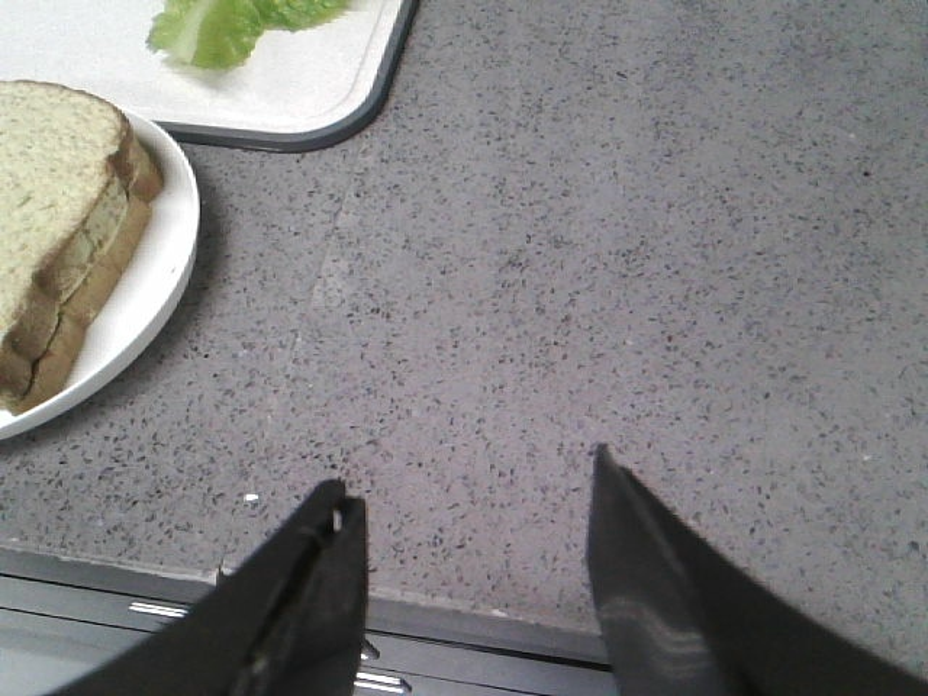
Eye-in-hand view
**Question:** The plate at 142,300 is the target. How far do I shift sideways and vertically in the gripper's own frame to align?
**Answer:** The alignment correction needed for the plate at 142,300 in the gripper frame is 13.5 cm left and 2.1 cm down.

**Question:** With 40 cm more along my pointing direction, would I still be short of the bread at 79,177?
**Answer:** no

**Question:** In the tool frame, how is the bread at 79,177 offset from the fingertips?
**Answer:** Using the gripper's own axes, the move from the fingertips to the bread at 79,177 is 15.8 cm left, 2.7 cm up and 19.5 cm forward.

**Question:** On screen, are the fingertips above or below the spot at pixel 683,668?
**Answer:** The fingertips appear above the spot at pixel 683,668 in the image.

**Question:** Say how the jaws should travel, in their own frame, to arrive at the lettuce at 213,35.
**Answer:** It's 12.8 cm left, 8.3 cm up and 29.0 cm forward.

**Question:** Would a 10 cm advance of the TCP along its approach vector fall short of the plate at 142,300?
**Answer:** yes

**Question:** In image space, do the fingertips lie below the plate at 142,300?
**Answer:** Yes.

